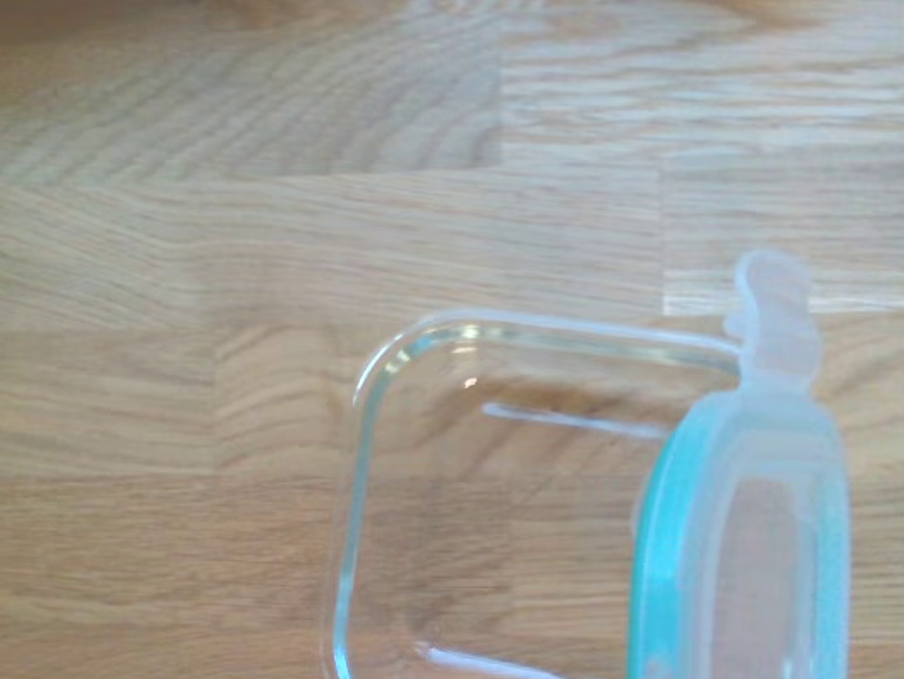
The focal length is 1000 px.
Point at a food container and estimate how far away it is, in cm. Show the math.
Pixel: (590, 553)
Edges: (343, 500), (846, 500)
Size in pixels = 846 - 343 = 503 px
Real size ≈ 15.7 cm
Depth = focal length × real size / size in pixels = 1000 × 15.7 / 503 = 31.2 cm
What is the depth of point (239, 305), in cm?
34.4
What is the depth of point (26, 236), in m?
0.358
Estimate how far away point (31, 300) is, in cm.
35.7
